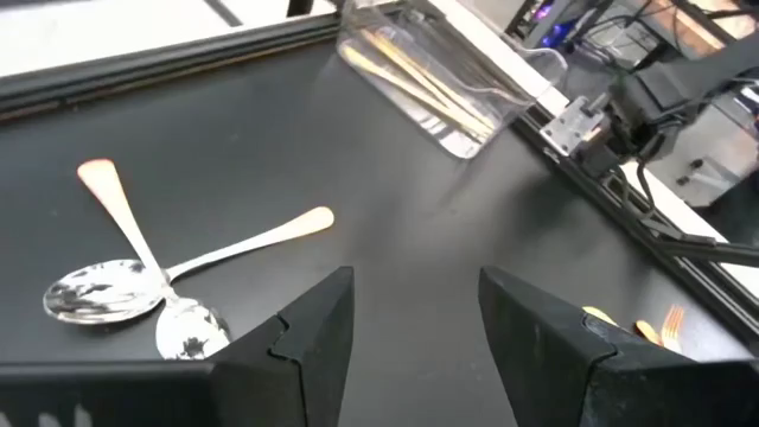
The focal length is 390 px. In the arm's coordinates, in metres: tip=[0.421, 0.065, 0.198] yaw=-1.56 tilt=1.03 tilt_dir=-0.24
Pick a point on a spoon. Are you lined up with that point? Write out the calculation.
Spoon: at (103, 294)
Spot straight below the gripper: (284, 407)
Error right in the picture ≈ -0.122 m
Error up in the picture ≈ 0.049 m
Picture right, in the arm's axes = (cos(yaw), sin(yaw)) = (cos(-1.56), sin(-1.56)) = (0.011, -1.000)
Picture up, in the arm's axes = (-sin(yaw), cos(yaw)) = (1.000, 0.011)
Move = error right × picture right + error up × picture up = -0.122 × (0.011, -1.000) + 0.049 × (1.000, 0.011) = (0.048, 0.123) m
New position = tip + move = (0.421, 0.065) + (0.048, 0.123) = (0.469, 0.188) m
Length of the move = √(0.048² + 0.123²) = 0.132 m
Lined up (within 0.02 m)? 0.132 ≥ 0.02, so no
